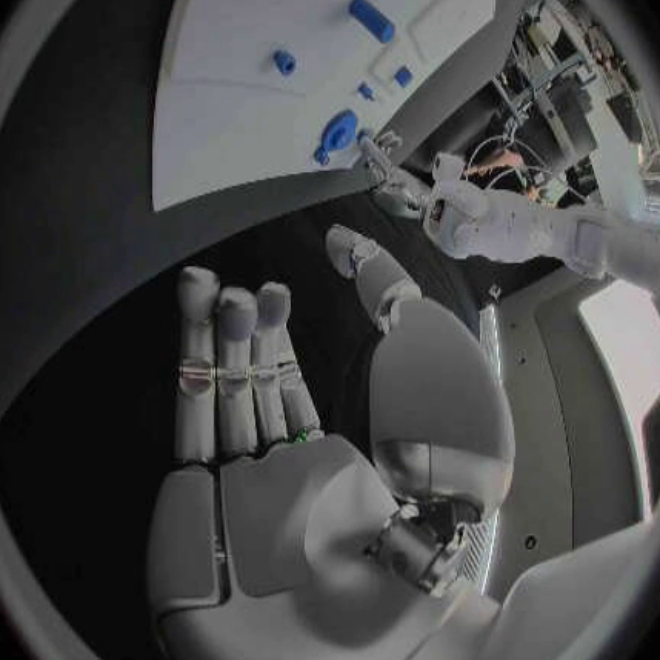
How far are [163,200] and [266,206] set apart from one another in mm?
194

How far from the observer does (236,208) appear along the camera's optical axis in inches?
10.09

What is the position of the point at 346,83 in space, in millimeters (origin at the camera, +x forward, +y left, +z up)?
(175, -21, 227)

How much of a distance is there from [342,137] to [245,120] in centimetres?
15.4

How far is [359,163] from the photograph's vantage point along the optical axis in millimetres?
429

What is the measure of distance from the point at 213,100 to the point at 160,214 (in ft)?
0.361

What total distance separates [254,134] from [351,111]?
0.484ft

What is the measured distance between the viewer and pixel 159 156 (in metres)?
0.104

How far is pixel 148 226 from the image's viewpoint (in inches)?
6.04

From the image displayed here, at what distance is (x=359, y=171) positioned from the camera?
47.7cm

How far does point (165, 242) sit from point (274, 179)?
0.167 metres

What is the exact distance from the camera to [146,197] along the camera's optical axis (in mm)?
129

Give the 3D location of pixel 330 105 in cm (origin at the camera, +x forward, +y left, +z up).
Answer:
(19.5, -0.1, 21.7)

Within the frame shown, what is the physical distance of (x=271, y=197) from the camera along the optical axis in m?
0.303

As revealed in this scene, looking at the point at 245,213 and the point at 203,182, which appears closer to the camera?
the point at 203,182

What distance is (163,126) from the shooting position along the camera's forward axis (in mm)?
89

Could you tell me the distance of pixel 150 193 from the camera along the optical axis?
12.9 cm

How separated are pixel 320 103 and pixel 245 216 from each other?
175 millimetres

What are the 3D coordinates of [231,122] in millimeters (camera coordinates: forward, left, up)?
(132, 84, 143)
